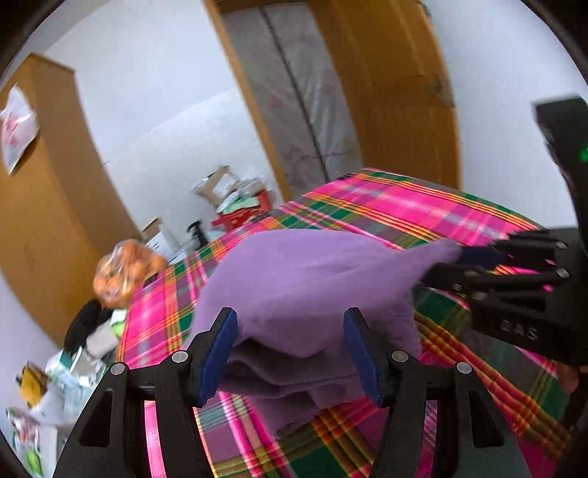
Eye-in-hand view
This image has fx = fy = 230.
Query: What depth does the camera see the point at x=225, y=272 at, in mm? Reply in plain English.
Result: Looks like 203 millimeters.
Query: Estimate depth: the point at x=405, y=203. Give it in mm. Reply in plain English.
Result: Its depth is about 403 millimeters.
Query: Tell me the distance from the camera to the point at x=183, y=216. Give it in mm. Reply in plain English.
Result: The point at x=183, y=216 sits about 1309 millimeters away.
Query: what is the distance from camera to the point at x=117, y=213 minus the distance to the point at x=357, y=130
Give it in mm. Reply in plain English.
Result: I'd say -635 millimeters.
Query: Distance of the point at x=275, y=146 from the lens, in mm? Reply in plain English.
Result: 1558 millimeters from the camera.
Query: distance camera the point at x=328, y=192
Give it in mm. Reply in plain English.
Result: Its depth is about 556 millimeters.
